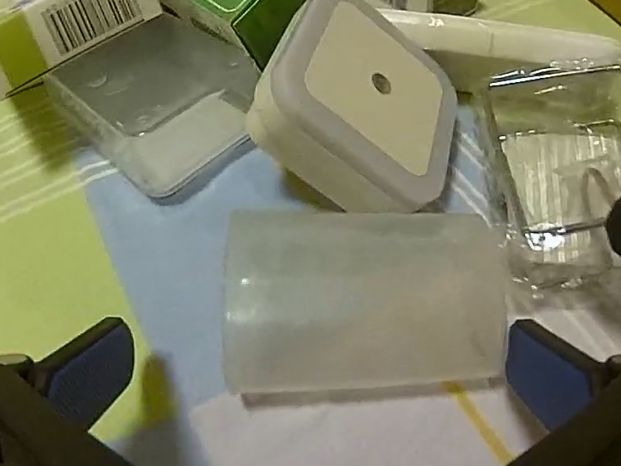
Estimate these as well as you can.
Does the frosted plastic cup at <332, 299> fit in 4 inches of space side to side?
yep
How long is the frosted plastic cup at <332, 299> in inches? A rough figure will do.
3
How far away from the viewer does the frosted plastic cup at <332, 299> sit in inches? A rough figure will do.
6
